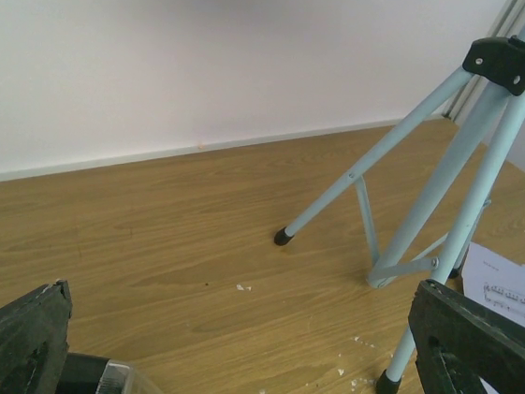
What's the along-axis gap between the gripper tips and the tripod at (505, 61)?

19.4 cm

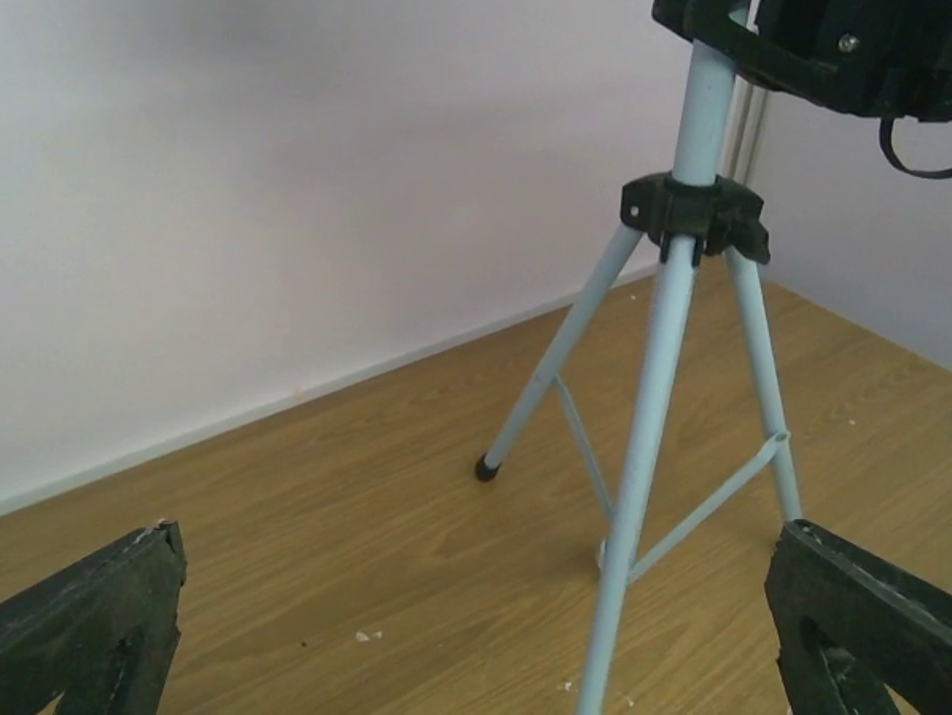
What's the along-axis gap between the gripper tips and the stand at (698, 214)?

19.1 cm

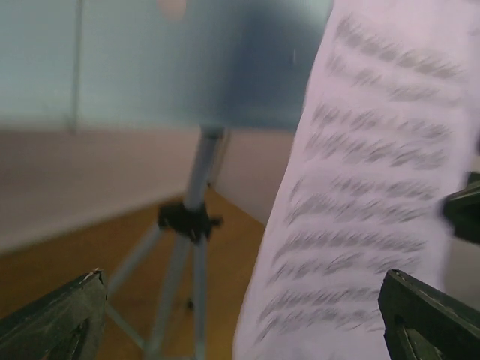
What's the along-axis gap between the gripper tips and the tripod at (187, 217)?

19.5 cm

